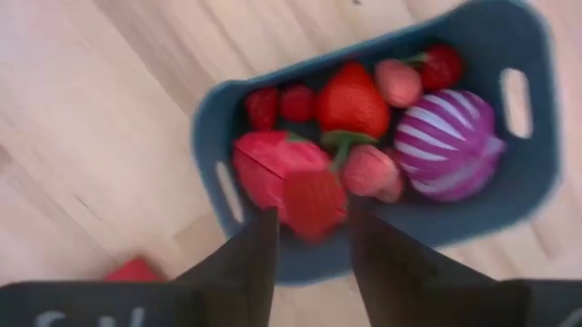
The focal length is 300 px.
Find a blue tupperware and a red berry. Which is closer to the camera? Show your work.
Blue tupperware: pixel (494, 28), depth: about 12.8 cm
Red berry: pixel (261, 103), depth: about 16.0 cm
Depths: 12.8 < 16.0
Closer to the camera: blue tupperware
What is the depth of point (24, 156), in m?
0.191
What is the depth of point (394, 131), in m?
0.168
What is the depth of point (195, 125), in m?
0.125
